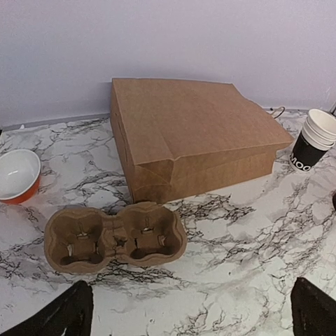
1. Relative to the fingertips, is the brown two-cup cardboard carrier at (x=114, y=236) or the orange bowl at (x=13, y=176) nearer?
Pretty sure it's the brown two-cup cardboard carrier.
